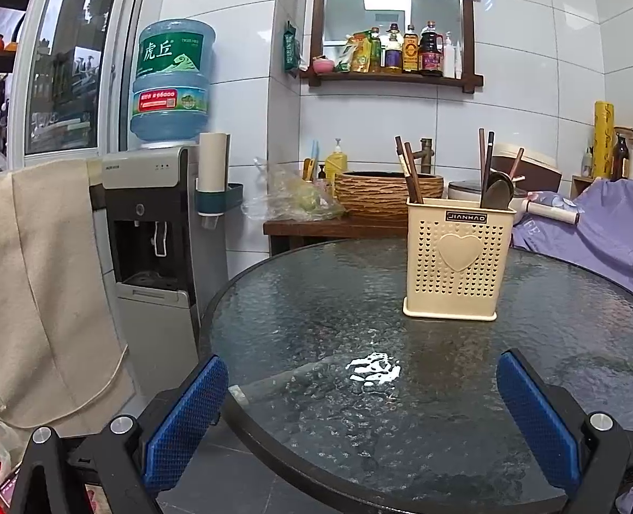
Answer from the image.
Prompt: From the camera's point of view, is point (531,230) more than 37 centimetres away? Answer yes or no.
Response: yes

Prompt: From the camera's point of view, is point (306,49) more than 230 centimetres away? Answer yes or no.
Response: no

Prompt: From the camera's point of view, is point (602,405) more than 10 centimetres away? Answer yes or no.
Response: yes

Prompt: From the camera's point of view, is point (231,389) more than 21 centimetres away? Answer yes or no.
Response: yes

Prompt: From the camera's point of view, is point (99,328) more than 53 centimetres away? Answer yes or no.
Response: yes

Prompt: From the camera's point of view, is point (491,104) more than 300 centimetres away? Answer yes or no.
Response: no

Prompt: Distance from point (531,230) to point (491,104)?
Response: My estimate is 66.2 centimetres.

